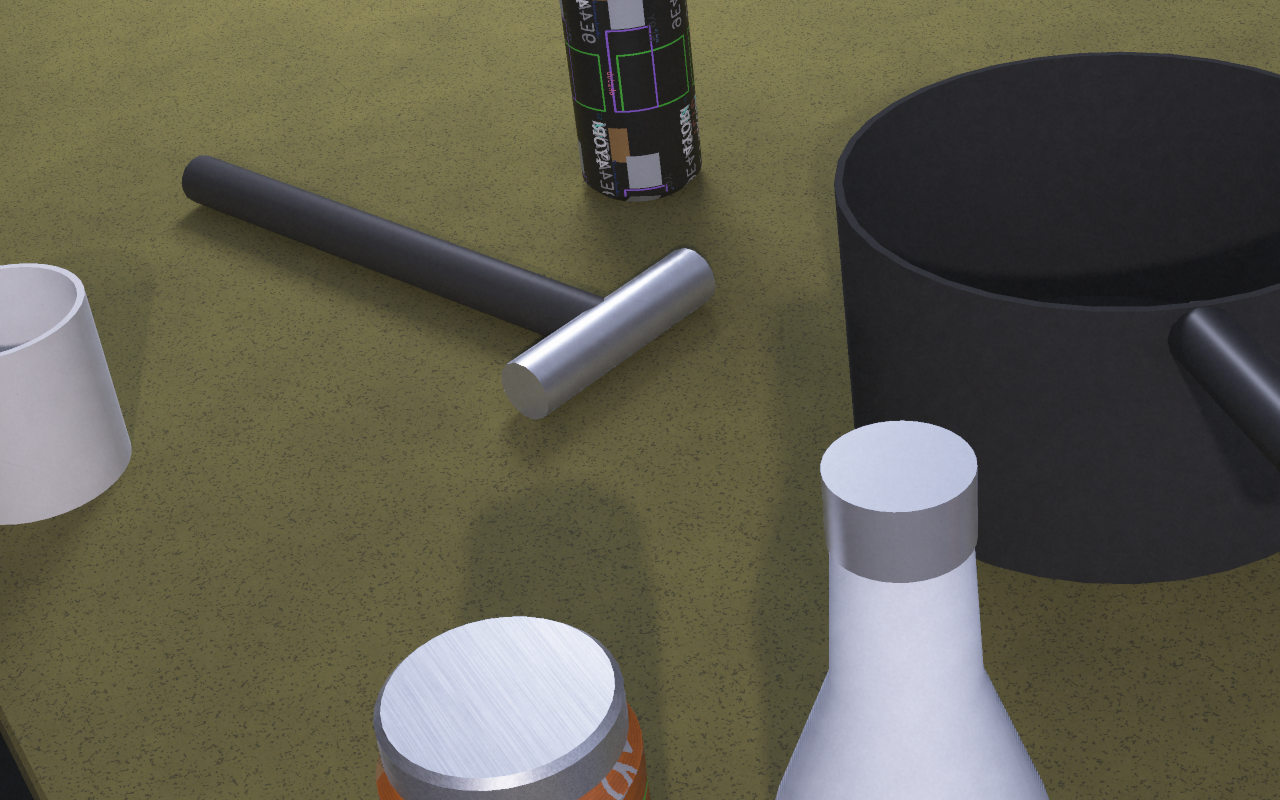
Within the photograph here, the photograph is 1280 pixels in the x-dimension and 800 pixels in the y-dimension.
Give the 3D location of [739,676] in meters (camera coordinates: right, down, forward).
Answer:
(0.034, 0.095, 0.676)

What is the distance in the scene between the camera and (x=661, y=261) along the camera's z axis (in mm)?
870

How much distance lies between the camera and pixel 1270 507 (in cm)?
68.6

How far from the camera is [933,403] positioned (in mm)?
690

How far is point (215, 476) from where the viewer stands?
81.0 cm

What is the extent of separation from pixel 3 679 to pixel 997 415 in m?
0.37

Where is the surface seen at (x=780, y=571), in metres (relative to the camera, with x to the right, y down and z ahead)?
(0.052, 0.063, 0.721)

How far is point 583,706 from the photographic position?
0.46 metres

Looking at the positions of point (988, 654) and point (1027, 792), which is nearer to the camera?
point (1027, 792)

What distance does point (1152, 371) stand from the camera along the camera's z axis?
643mm

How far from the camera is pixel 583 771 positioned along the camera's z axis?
1.485 ft

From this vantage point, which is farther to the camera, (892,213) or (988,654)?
(892,213)

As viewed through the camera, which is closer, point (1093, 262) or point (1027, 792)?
point (1027, 792)

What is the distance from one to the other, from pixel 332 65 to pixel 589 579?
52.5cm

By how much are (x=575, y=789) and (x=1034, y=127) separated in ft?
1.46

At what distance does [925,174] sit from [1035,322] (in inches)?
6.67

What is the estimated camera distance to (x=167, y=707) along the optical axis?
27.30 inches
